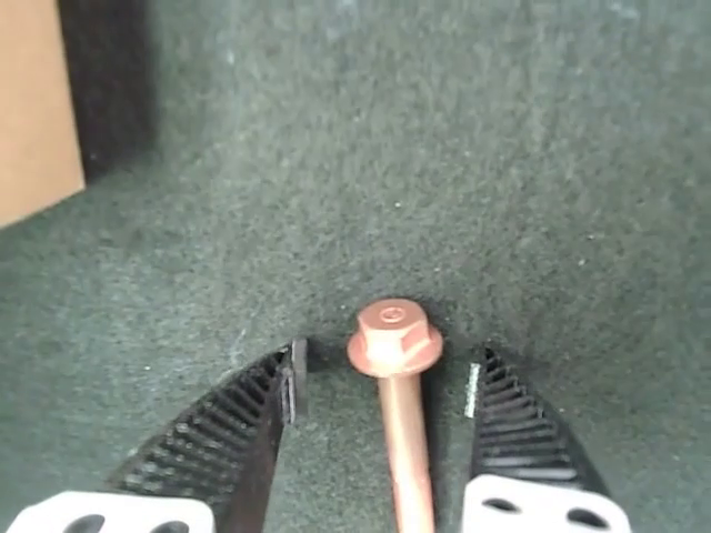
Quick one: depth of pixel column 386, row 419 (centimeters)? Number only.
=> 13.2
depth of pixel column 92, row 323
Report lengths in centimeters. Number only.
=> 14.1
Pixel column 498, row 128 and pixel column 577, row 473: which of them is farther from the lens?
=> pixel column 498, row 128
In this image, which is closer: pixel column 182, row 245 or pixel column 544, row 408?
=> pixel column 544, row 408
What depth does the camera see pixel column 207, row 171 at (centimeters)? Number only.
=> 12.1
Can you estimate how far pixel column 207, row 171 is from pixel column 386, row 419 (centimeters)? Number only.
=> 7.7
